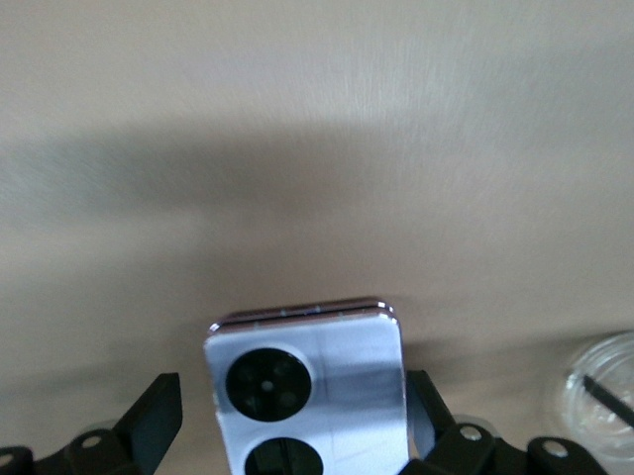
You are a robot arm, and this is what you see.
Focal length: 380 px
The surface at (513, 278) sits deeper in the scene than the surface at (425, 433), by 1.1 inches.
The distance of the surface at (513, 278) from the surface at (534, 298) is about 0.5 inches.
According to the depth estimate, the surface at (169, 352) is 6.1 inches from the camera.
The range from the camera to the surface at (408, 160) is 5.4 inches.
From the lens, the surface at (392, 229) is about 5.7 inches away.
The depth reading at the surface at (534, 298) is 6.0 inches.
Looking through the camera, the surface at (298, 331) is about 5.6 inches away.
